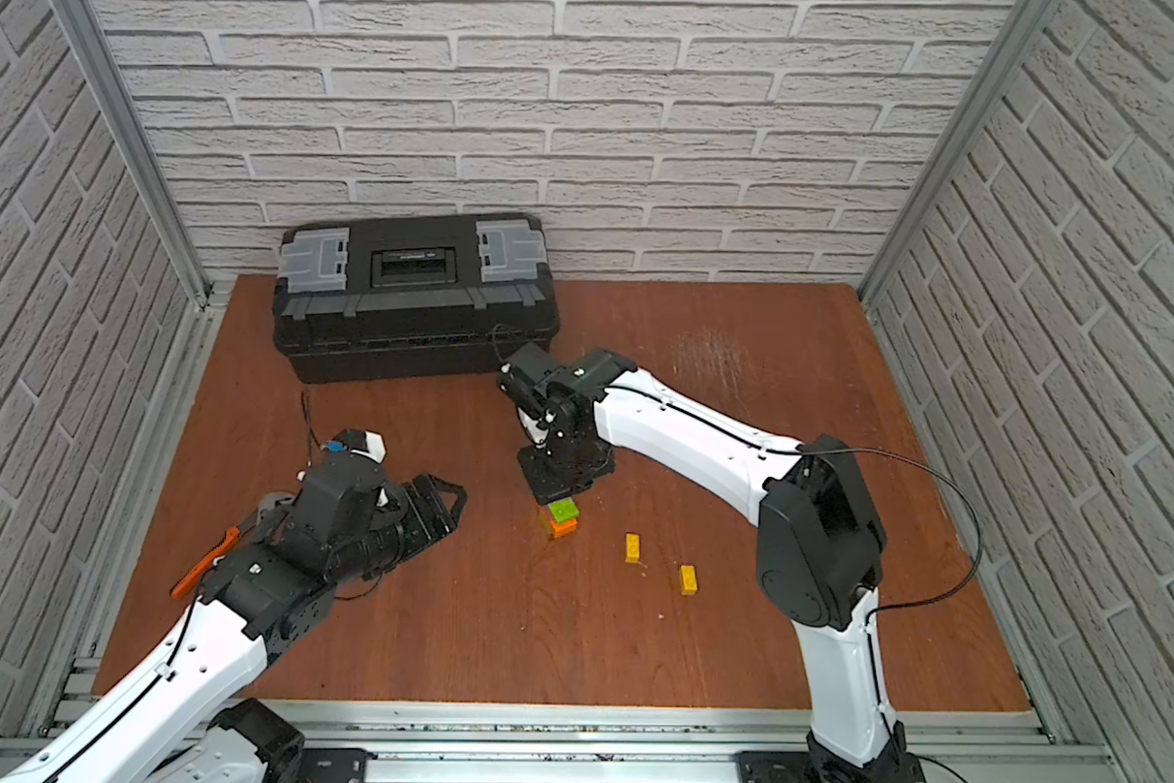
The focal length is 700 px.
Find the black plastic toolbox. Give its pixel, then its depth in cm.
(445, 293), 98.3 cm
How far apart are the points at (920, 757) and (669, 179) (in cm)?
81.6
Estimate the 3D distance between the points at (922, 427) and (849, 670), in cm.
67.4
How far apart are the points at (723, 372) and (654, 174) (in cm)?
33.2
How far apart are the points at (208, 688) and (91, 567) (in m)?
0.588
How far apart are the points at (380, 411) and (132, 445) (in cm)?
38.1
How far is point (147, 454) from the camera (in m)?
1.072
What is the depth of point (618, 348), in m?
1.154
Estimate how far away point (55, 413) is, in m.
0.872
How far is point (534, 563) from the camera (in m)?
0.922
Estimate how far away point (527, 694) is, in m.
0.822
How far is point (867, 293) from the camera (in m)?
1.239
